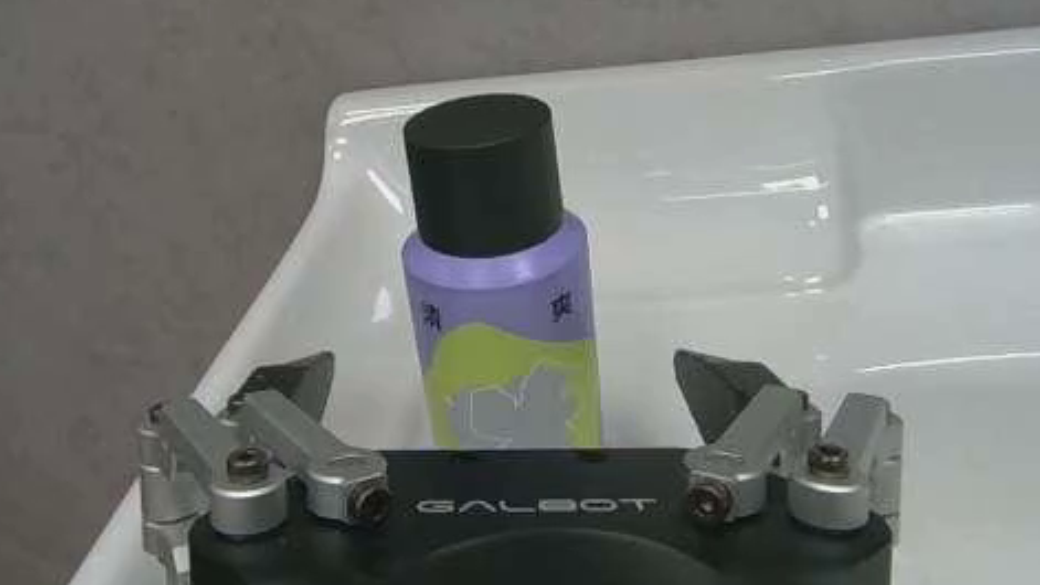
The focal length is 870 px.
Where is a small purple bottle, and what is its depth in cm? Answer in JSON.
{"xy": [495, 252], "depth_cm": 18.6}
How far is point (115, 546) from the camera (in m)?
0.200
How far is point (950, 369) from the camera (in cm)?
28.7
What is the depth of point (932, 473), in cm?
27.9
